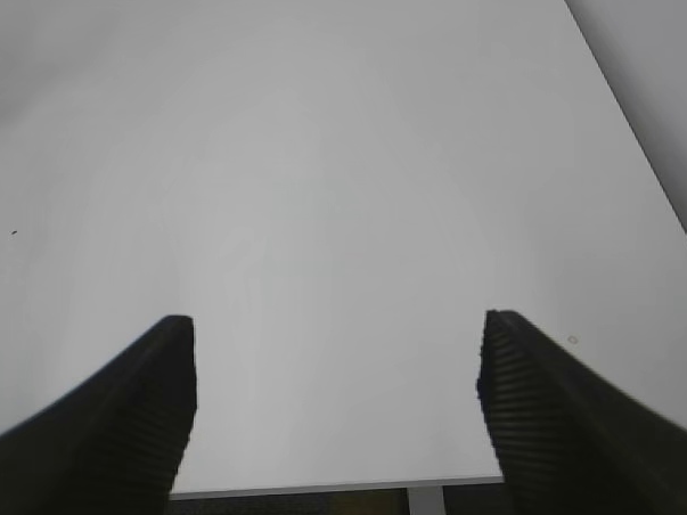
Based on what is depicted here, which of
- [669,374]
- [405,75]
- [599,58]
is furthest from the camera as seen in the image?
[599,58]

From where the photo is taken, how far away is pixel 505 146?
50.0 centimetres

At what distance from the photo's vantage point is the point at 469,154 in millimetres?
492

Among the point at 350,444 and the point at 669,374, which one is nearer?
the point at 350,444

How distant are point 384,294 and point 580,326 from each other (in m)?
0.142

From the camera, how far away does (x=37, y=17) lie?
547 millimetres

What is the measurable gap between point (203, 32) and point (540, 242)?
38.2 centimetres

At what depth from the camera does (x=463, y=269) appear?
42.2 cm

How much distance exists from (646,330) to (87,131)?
464 millimetres

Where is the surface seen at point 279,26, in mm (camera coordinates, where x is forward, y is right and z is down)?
(572, -66, -238)

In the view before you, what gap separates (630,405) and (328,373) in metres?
0.295

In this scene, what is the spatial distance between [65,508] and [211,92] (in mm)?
485

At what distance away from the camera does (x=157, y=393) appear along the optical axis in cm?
9.8

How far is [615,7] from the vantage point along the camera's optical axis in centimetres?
58.3

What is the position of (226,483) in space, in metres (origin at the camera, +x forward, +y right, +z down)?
(0.327, -0.067, 0.129)

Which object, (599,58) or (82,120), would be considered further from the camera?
(599,58)

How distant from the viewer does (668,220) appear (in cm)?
46.5

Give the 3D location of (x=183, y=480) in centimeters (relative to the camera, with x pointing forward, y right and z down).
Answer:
(32.7, -9.1, 12.7)

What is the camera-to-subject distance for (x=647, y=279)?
42.9 centimetres

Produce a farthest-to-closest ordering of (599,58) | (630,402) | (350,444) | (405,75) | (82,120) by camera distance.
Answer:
1. (599,58)
2. (405,75)
3. (82,120)
4. (350,444)
5. (630,402)

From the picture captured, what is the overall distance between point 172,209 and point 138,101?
0.419 ft

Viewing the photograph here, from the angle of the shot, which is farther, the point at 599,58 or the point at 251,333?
the point at 599,58

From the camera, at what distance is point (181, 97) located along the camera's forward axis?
0.502 m
